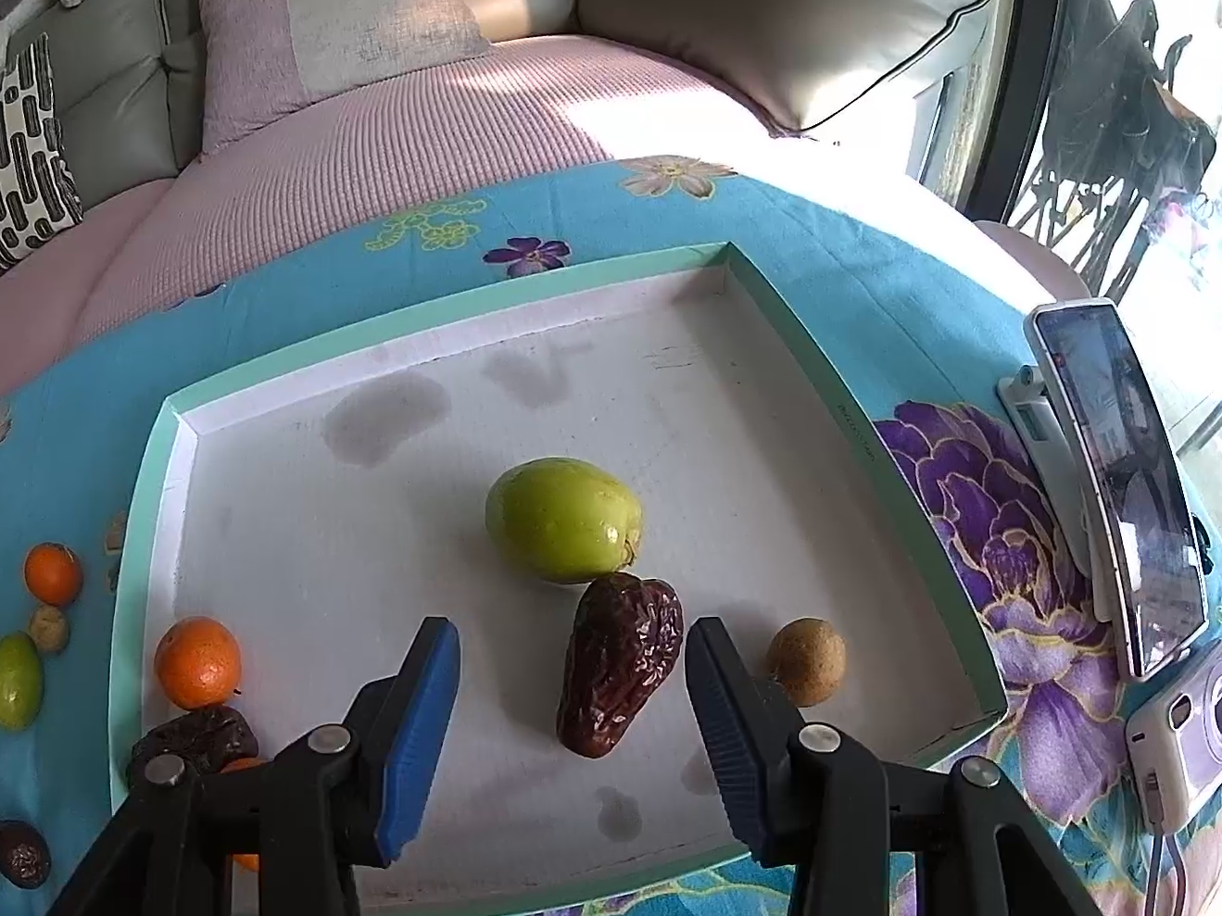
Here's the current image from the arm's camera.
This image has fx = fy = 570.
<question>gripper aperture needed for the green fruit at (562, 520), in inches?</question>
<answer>Roughly 2.0 inches.</answer>
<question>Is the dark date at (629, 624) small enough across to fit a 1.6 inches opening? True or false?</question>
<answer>true</answer>
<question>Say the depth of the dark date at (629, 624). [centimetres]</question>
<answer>Approximately 15.0 centimetres.</answer>
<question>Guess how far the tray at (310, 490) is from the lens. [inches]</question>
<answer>Roughly 8.8 inches.</answer>
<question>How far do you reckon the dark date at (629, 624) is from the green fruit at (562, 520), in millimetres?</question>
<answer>Close to 37 millimetres.</answer>
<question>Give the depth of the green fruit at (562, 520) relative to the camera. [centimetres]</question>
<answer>16.6 centimetres.</answer>
